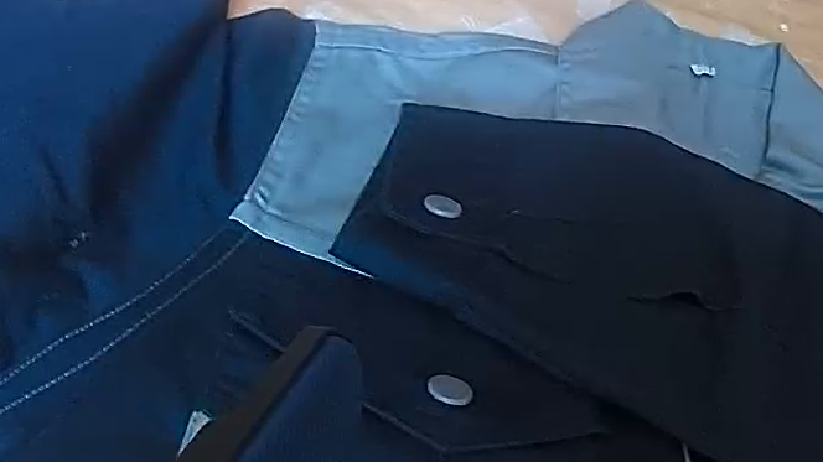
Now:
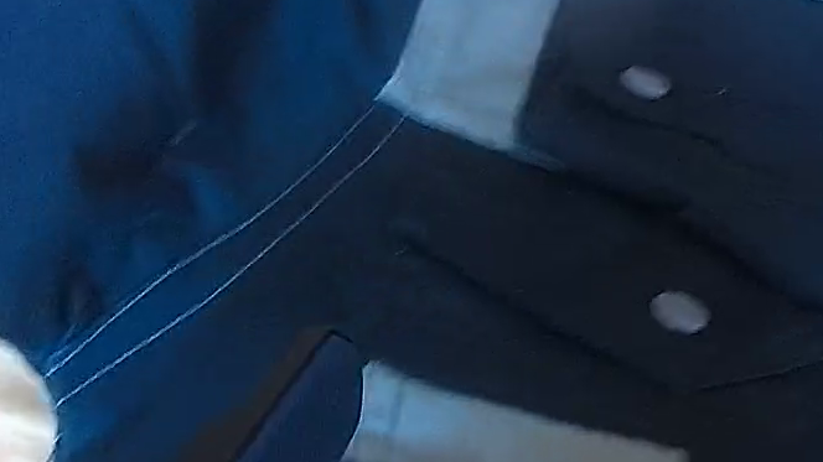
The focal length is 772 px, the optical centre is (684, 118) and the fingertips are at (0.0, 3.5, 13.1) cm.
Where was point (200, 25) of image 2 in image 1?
[93, 157]
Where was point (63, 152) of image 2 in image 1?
out of view
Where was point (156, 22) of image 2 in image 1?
[58, 154]
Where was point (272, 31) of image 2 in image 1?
[152, 164]
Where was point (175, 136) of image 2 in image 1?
[72, 240]
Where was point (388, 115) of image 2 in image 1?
[237, 231]
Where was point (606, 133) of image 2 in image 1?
[401, 248]
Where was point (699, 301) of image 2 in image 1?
[465, 382]
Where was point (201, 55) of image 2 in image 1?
[93, 180]
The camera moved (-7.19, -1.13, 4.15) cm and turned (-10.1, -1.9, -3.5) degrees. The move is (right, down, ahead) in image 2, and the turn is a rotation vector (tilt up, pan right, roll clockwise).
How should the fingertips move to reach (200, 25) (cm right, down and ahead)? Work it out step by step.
In image 1: (93, 157)
Lens distortion: too large to triangulate
Depth by eye ~ 18.2 cm
Right of the camera ~ -13.4 cm
Down from the camera ~ -2.6 cm
From the fingertips = (right, down, depth) - fingertips = (-13.4, -2.6, 18.2) - (0.0, 3.5, 13.1) = (-13.4, -6.1, 5.1) cm
Would closing now pinch that exact spot? no
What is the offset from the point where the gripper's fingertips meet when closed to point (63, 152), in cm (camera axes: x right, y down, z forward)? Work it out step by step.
In image 1: out of view, so can't triangulate
Depth by eye ~ 13.7 cm
Right of the camera ~ -14.5 cm
Down from the camera ~ 0.8 cm
From the fingertips = (right, down, depth) - fingertips = (-14.5, 0.8, 13.7) - (0.0, 3.5, 13.1) = (-14.5, -2.7, 0.6) cm
Would closing now pinch that exact spot? no
